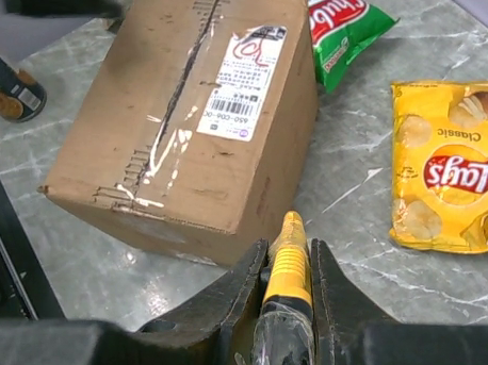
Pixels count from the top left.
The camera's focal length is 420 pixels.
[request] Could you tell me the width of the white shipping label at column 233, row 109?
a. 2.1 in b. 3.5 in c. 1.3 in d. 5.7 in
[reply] a.
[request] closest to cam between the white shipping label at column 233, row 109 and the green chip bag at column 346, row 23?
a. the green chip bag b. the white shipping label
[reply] b.
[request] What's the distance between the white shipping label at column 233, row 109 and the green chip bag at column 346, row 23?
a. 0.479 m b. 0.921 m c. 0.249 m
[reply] c.
